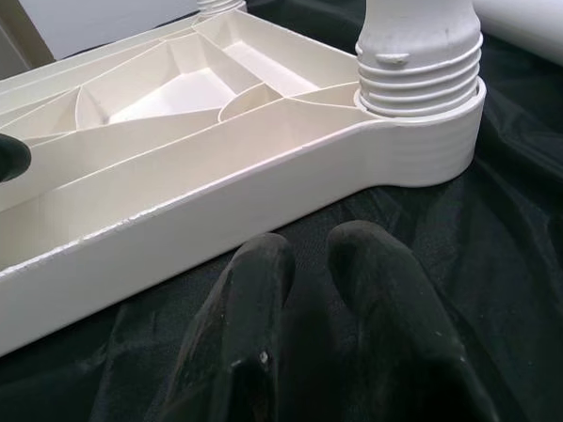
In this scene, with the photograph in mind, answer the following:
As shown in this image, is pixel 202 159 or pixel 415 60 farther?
pixel 202 159

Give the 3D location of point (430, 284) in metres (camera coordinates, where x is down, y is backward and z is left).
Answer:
(0.014, -0.075, -0.029)

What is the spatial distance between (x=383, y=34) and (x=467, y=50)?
0.095ft

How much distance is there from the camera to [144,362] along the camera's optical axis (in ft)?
0.42

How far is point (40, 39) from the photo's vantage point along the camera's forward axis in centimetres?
48.8

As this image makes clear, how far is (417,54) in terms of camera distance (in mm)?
128

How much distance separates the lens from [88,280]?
138 mm

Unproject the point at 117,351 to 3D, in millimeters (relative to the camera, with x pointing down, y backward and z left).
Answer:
(49, -132, 58)

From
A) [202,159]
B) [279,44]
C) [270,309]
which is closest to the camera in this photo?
[270,309]

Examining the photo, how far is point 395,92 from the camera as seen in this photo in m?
0.14

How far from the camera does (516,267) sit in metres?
0.12

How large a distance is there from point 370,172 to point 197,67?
9.61 inches

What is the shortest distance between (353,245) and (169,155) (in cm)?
11.4

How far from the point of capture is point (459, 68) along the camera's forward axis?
131 millimetres

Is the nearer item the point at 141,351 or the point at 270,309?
the point at 270,309

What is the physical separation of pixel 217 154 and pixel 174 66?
19.9 centimetres

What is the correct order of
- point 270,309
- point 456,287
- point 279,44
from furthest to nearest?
point 279,44, point 456,287, point 270,309

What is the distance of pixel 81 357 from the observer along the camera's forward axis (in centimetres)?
13.6

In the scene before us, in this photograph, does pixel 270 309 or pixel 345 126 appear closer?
pixel 270 309

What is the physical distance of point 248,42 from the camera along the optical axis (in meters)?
0.35

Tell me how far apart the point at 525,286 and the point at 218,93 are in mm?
243

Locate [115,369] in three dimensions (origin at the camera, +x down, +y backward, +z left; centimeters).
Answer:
(5.4, -12.8, 5.6)

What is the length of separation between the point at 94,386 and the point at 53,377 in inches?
0.74
